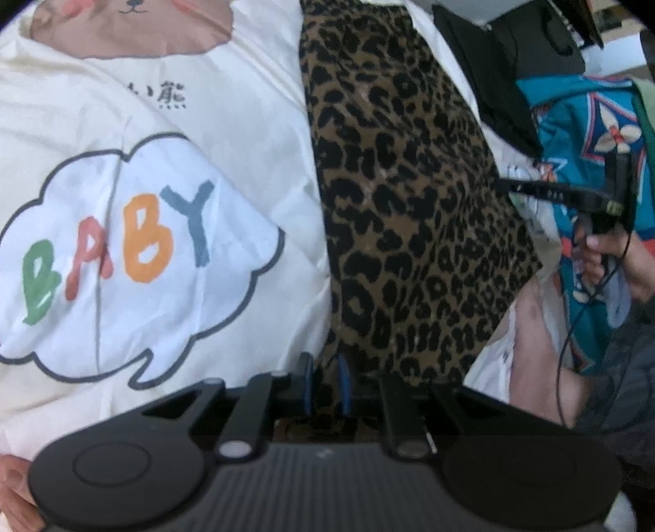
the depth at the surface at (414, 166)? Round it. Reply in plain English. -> Along the camera's viewing axis, the surface at (414, 166) is 9 in out.
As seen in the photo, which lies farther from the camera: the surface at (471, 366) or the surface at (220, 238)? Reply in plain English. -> Checking the surface at (471, 366) against the surface at (220, 238), the farther from the camera turns out to be the surface at (471, 366).
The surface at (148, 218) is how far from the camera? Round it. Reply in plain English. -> From the viewpoint of this photo, the surface at (148, 218) is 5 in away.
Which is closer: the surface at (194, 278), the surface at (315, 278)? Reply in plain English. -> Out of the surface at (194, 278) and the surface at (315, 278), closest to the camera is the surface at (194, 278).
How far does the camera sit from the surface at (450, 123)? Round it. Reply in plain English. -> The photo places the surface at (450, 123) at a depth of 10 in.
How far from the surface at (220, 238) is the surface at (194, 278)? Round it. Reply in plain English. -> The distance from the surface at (194, 278) to the surface at (220, 238) is 1 in.
